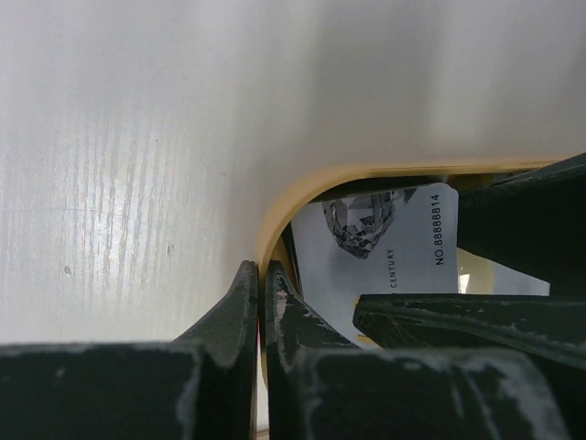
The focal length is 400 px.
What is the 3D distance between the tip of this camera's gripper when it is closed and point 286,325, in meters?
0.064

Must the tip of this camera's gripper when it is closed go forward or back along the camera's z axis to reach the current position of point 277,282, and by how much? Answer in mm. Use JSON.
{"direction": "back", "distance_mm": 33}

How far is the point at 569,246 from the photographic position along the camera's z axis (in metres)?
0.127

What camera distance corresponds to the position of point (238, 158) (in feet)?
0.525

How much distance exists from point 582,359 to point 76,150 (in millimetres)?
162

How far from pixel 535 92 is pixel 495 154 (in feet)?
0.101

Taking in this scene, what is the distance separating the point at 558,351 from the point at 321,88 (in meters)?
0.121

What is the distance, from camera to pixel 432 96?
0.556ft

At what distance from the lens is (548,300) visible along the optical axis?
0.085 m

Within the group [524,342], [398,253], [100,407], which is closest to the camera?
[100,407]

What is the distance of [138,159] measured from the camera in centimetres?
15.3

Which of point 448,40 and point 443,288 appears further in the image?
point 448,40

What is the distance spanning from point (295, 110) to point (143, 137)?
2.41 inches

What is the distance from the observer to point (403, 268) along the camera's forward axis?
0.138 m

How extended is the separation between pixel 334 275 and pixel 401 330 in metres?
0.035

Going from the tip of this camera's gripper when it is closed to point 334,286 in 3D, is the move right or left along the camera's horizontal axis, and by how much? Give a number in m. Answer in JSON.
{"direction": "right", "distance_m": 0.025}

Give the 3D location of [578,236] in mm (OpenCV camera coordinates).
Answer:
(86, 5, 124)

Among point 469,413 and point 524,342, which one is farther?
point 524,342

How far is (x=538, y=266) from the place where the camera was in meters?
0.138

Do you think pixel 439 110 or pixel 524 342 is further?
pixel 439 110

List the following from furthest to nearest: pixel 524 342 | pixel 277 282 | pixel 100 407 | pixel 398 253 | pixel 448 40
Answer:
pixel 448 40, pixel 398 253, pixel 277 282, pixel 524 342, pixel 100 407

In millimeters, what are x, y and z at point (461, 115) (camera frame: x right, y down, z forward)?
(72, -45, 174)

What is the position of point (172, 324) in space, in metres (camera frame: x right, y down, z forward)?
(-0.053, 0.046, 0.169)

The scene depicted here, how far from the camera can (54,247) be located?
154 millimetres

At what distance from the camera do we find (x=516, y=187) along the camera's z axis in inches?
5.00

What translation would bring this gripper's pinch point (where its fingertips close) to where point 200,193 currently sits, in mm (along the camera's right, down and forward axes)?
(-27, -30, 11)

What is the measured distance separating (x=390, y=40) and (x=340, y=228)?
0.083 m
